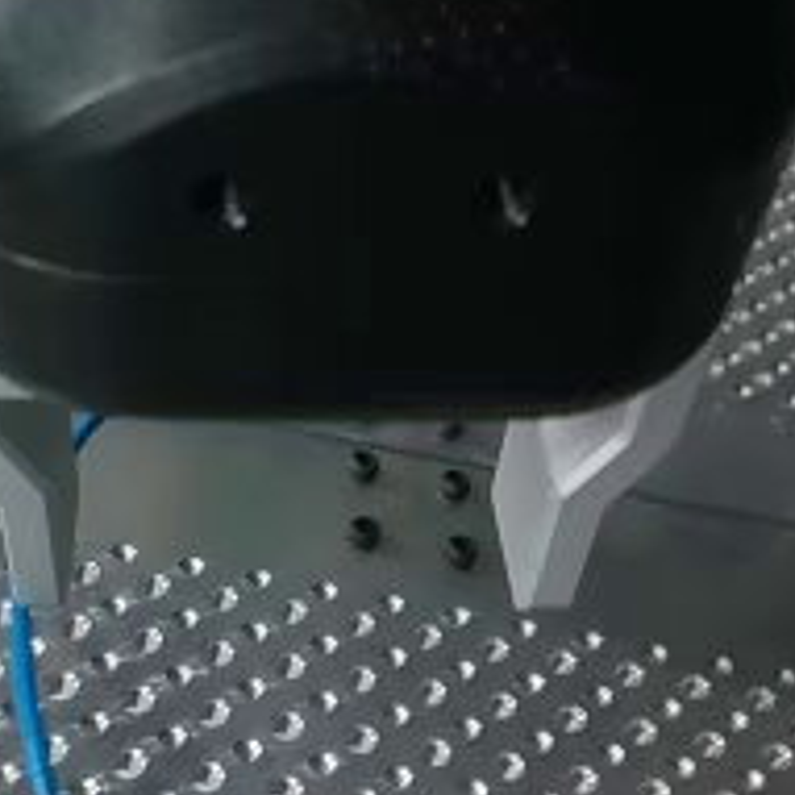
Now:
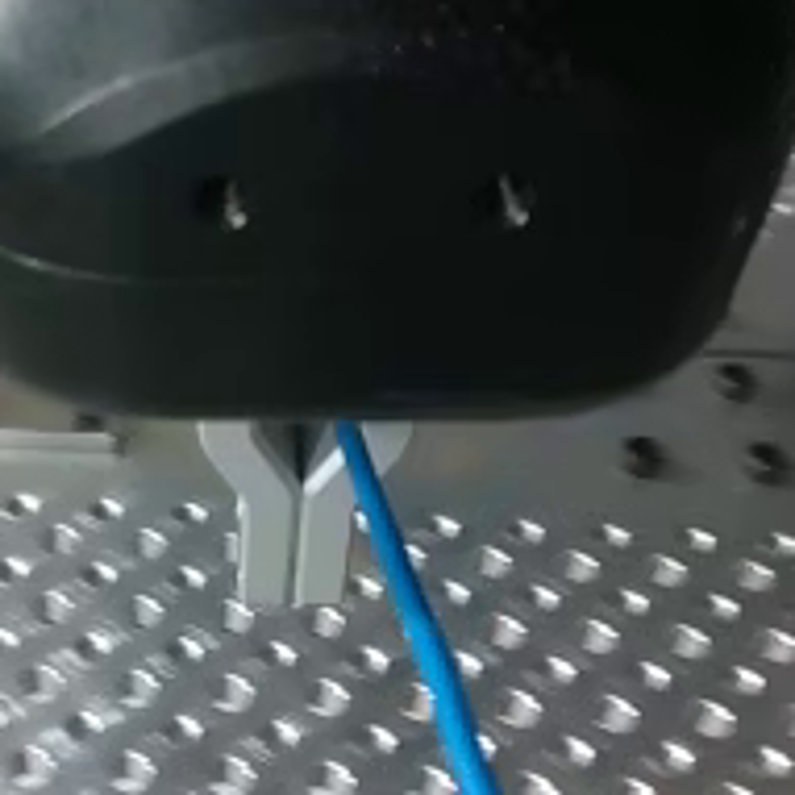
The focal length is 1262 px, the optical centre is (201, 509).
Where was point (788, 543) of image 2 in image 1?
[462, 616]
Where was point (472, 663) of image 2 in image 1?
[186, 674]
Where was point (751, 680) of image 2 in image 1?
[404, 717]
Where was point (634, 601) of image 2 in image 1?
[329, 644]
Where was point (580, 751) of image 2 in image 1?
[255, 753]
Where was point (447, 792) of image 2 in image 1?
[141, 771]
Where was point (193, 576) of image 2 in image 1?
out of view
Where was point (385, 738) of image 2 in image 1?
[101, 724]
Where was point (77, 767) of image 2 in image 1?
out of view
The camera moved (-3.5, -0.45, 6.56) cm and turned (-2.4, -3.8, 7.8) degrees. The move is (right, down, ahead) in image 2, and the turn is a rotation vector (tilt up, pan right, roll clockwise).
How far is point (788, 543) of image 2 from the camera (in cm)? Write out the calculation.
Same point in image 1: (462, 616)
Lens distortion: small
With the camera's turn undone = (462, 616) rotated by (2.4, 3.8, -7.8) degrees = (558, 522)
Parallax in x = 558 - 788 = -230 px
Pixels from centre = 558 - 201 = 357 px
Depth = (focal length * move right - pixels from centre * move ahead) / parallax = (1262 * (-3.5) - 357 * 6.56) / (-230) = (-4417 - 2341.92) / (-230) = -6758.92 / (-230) = 29.4 cm
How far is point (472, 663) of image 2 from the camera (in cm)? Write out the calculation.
Same point in image 1: (186, 674)
Lens distortion: small
With the camera's turn undone = (186, 674) rotated by (2.4, 3.8, -7.8) degrees = (288, 616)
Parallax in x = 288 - 472 = -184 px
Pixels from centre = 288 - 201 = 87 px
Depth = (focal length * move right - pixels from centre * move ahead) / parallax = (1262 * (-3.5) - 87 * 6.56) / (-184) = (-4417 - 570.72) / (-184) = -4987.72 / (-184) = 27.1 cm
